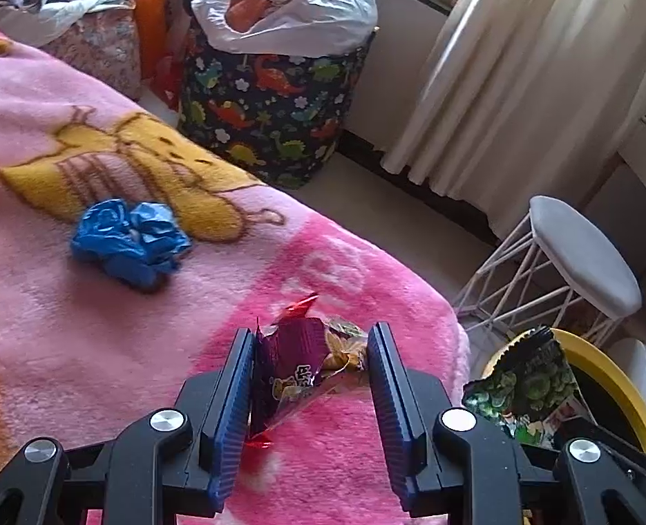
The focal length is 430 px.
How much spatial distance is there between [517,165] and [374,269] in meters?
1.154

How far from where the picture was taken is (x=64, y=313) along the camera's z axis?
20.9 cm

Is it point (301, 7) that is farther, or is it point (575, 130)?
point (575, 130)

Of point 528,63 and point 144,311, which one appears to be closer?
point 144,311

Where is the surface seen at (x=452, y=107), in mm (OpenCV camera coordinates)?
(398, -468, 1197)

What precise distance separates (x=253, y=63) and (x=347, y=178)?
56.7 centimetres

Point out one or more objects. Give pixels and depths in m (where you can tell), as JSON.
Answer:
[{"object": "white wire stool", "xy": [571, 271]}, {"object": "crumpled blue wrapper", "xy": [132, 247], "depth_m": 0.233}, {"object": "crumpled purple snack wrapper", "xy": [301, 365], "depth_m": 0.113}, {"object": "dinosaur-print laundry basket", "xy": [273, 106], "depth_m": 1.074}, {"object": "red wrapper", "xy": [298, 309]}]

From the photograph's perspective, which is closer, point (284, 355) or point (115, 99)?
point (284, 355)

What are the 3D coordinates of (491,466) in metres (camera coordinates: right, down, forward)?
(0.031, 0.037, 0.066)

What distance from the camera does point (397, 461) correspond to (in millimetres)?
81

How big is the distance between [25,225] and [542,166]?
1361 millimetres

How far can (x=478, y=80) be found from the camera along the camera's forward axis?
3.680ft

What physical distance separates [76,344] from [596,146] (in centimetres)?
143.4

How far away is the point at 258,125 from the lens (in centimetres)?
112.2

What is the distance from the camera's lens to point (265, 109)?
108.6 cm

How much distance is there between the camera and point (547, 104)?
113.5 cm

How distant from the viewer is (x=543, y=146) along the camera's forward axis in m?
1.194

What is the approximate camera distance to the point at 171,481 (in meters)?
0.066
